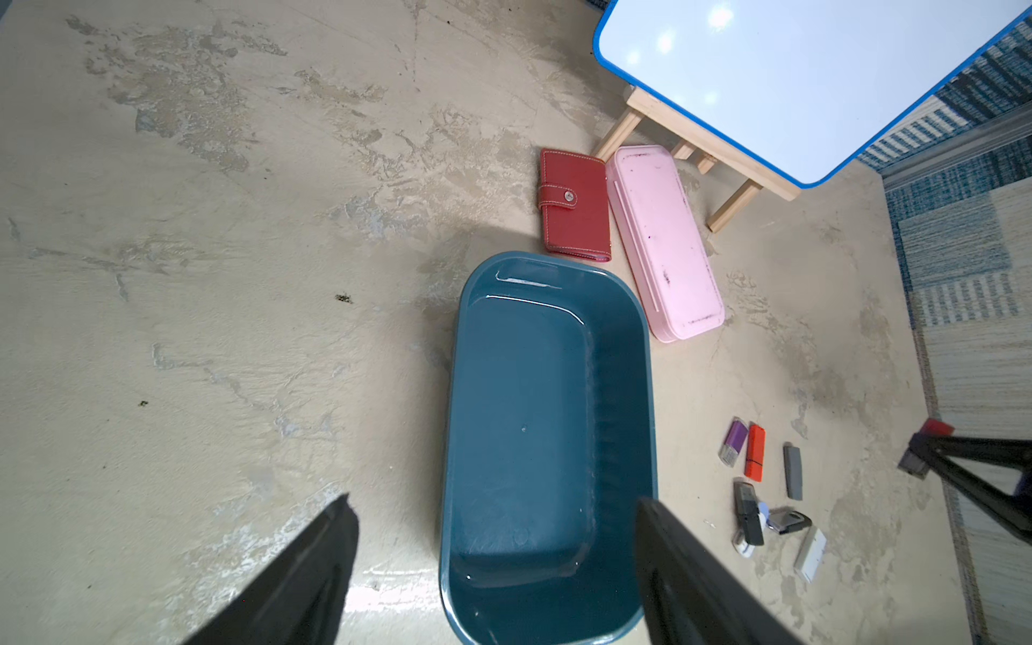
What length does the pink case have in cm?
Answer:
19.8 cm
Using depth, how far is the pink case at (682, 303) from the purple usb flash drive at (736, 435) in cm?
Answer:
15.8 cm
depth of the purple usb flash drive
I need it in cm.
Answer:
40.0 cm
